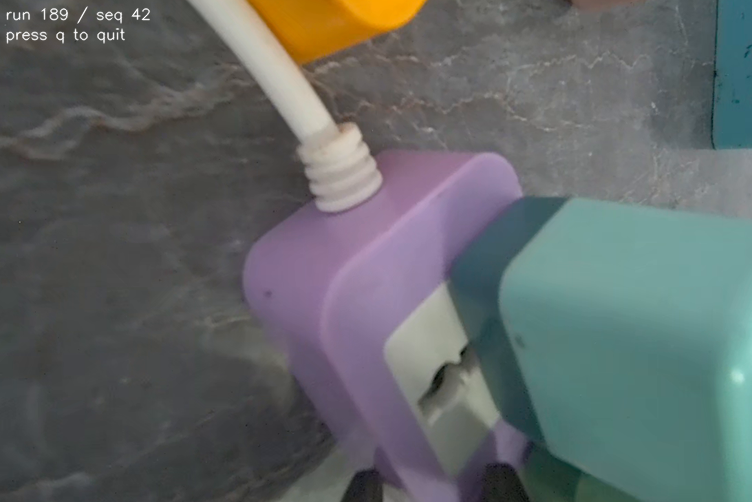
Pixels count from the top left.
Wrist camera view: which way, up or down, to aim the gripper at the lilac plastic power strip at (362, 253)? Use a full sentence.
It has to go up to point at the lilac plastic power strip at (362, 253).
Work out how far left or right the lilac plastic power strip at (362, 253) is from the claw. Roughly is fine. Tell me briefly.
Just about 8 mm to the left.
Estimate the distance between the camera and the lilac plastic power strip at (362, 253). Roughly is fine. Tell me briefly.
70 mm, roughly.
